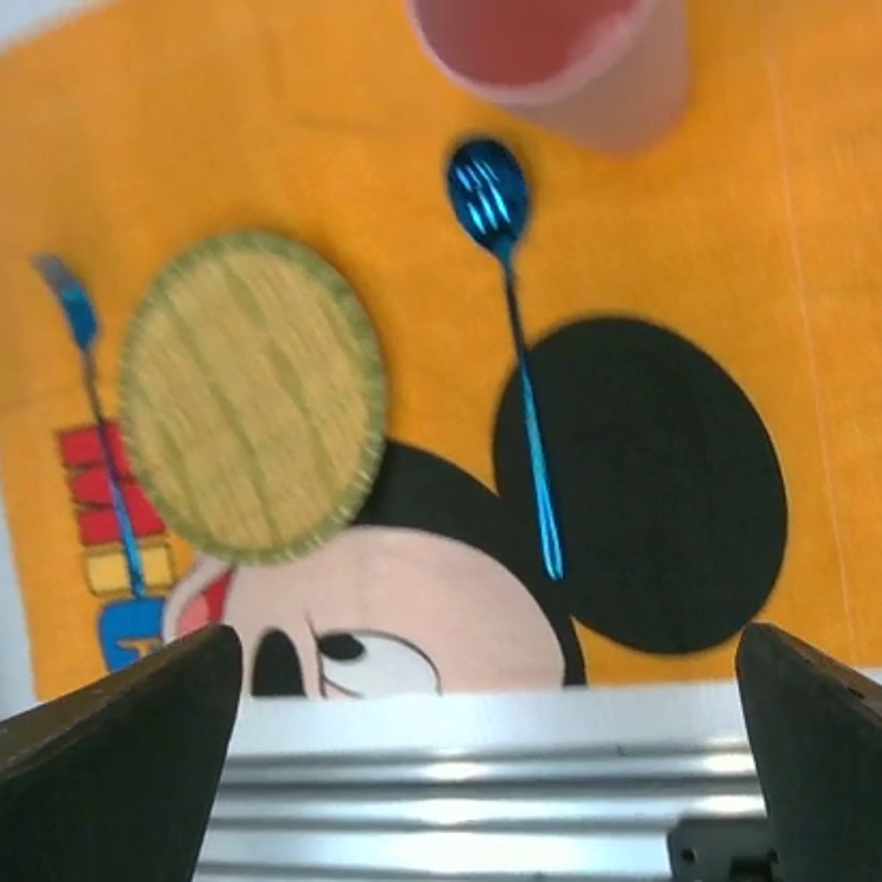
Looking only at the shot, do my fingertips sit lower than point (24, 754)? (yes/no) No.
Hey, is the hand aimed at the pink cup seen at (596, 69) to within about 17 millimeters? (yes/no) no
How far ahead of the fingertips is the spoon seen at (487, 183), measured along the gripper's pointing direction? The spoon seen at (487, 183): 29 centimeters.
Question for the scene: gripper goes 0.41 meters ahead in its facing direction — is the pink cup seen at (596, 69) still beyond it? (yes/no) no
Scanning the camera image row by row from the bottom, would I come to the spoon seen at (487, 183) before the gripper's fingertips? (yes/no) No.
